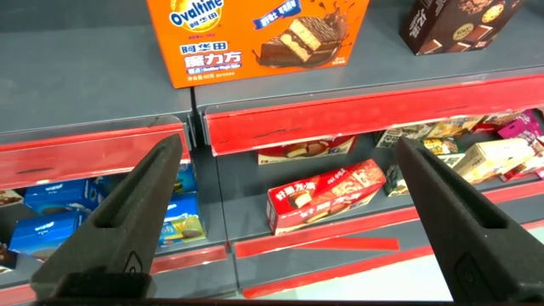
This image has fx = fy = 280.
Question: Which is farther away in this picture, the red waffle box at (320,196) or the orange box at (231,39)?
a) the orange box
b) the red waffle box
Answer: b) the red waffle box

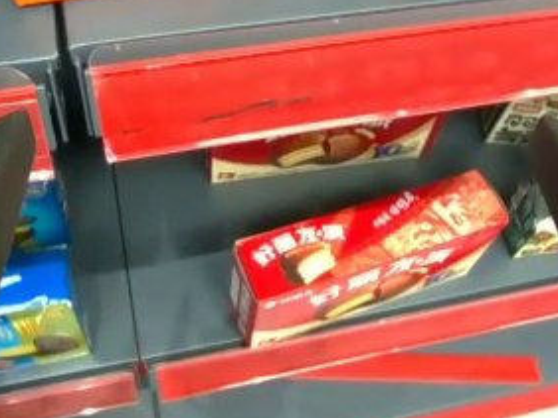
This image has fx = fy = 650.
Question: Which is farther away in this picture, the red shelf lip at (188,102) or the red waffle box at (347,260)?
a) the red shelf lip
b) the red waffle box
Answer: b) the red waffle box

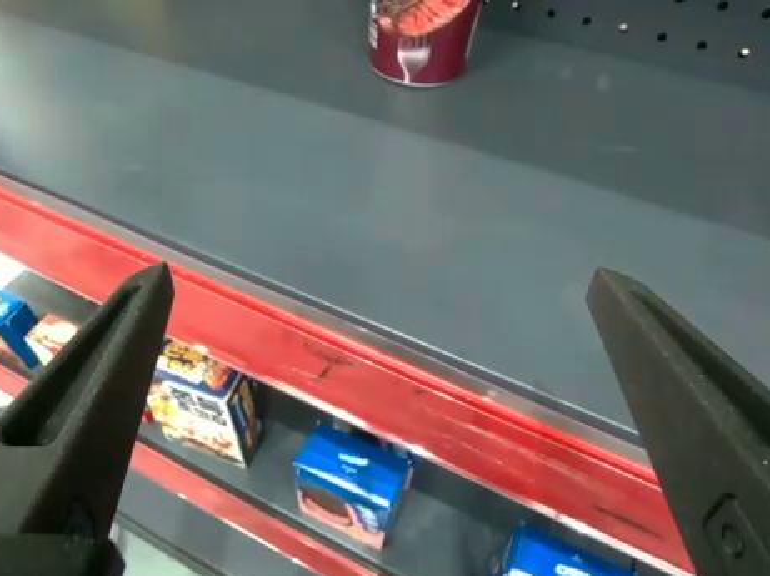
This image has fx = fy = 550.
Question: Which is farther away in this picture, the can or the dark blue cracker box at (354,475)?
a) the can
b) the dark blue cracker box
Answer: b) the dark blue cracker box

